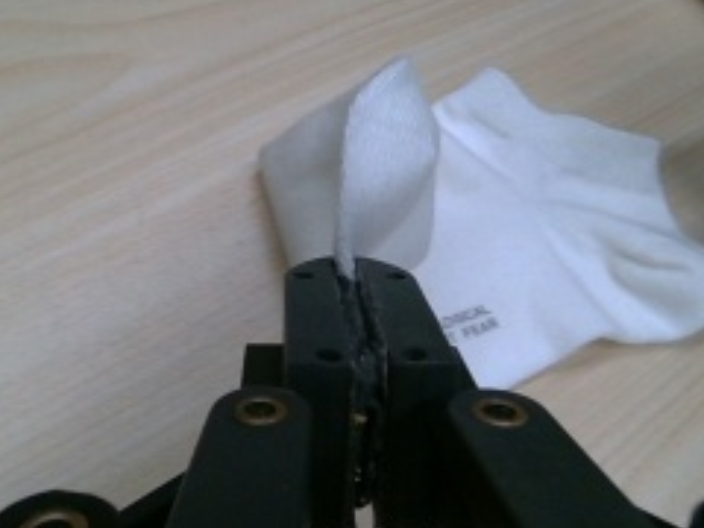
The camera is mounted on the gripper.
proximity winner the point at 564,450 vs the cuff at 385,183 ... the point at 564,450
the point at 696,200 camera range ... 8.3 in
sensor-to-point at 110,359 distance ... 5.2 in
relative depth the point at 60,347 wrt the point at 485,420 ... 2.4 in
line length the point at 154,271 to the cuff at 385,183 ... 2.5 in
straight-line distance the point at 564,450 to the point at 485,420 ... 0.3 in
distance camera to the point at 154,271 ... 5.8 in
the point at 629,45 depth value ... 9.7 in
